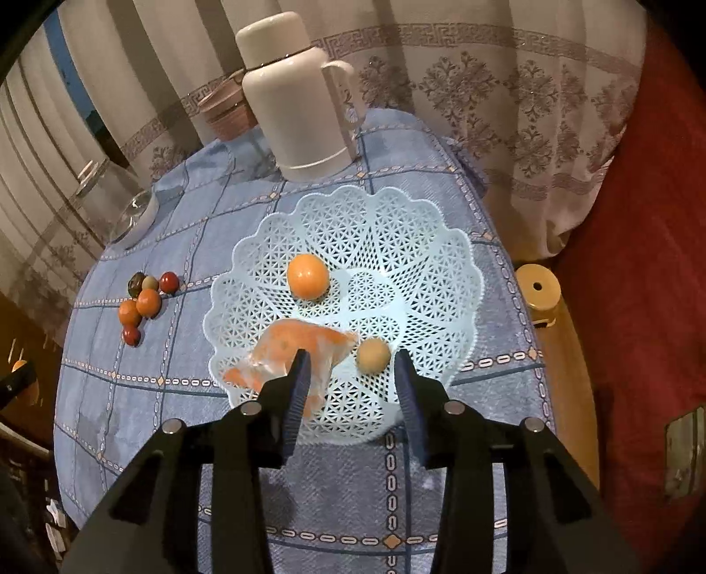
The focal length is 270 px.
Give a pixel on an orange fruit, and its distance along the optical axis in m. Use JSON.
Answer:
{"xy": [308, 276], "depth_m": 0.230}

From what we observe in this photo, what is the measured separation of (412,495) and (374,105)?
2.105 ft

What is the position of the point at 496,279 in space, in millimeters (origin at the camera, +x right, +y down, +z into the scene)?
(135, -9, 226)

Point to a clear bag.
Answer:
[300, 348]

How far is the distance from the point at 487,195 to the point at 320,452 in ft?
2.472

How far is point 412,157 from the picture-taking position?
1.125 ft

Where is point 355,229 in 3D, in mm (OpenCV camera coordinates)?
(5, -58, 262)

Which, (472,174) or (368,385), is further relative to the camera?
(472,174)

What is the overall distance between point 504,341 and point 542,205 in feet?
2.164

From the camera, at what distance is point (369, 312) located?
0.761 ft

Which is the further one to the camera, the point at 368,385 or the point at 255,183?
the point at 255,183

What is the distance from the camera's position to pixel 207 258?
32.7 cm

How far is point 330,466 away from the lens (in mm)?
171

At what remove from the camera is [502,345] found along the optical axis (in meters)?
0.191

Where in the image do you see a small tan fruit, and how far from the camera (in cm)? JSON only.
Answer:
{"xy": [373, 354], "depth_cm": 18.9}

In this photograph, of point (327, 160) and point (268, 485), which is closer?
point (268, 485)

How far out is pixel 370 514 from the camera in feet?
0.472

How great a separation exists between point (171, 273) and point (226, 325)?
178mm

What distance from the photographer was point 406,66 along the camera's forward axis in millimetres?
398

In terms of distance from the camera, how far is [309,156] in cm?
33.8

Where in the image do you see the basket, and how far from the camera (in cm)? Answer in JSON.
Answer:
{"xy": [423, 247], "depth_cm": 22.5}
